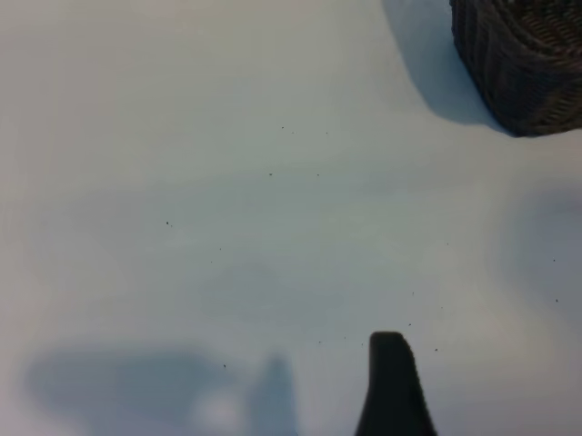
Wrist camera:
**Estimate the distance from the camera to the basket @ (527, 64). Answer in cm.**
31.7 cm or so.

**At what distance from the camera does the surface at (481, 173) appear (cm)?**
Its depth is about 37.6 cm.

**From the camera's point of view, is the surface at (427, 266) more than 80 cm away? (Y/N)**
N

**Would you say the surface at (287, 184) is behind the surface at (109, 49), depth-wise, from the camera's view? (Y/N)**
N

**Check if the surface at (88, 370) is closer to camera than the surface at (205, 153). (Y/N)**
Y

